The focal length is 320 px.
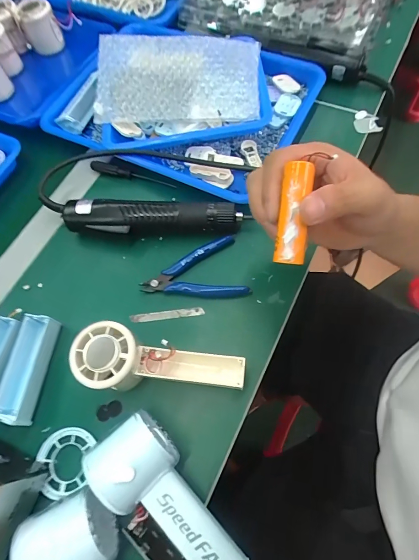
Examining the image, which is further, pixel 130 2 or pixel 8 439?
pixel 130 2

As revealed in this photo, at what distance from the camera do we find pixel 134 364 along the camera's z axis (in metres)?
0.286

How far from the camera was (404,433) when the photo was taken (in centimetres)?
32.1

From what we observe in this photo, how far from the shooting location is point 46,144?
44.9 cm

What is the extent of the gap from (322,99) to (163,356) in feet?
1.322

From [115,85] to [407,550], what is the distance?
60.2 cm

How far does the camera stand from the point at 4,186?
17.70 inches

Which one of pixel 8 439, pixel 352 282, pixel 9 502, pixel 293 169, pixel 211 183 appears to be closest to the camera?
pixel 293 169

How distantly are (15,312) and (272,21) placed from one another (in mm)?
542

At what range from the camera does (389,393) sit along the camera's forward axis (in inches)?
14.45

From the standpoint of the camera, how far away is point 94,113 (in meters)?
0.437

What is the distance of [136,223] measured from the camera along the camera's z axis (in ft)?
1.203

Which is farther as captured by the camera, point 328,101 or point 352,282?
point 352,282

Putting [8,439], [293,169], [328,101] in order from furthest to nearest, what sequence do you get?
[328,101], [8,439], [293,169]

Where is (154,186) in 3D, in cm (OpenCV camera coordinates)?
(-7.3, -12.5, 43.2)

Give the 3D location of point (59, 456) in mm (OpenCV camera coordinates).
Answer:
(-143, 168, 308)

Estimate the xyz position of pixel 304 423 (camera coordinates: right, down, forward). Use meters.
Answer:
(0.278, 0.419, 0.950)

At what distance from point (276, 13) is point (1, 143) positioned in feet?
1.474

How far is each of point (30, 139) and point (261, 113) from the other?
321mm

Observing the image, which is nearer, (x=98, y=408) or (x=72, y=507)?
(x=72, y=507)

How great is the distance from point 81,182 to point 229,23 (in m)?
0.348

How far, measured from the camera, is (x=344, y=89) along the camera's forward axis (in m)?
0.451

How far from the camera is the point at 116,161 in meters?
0.419
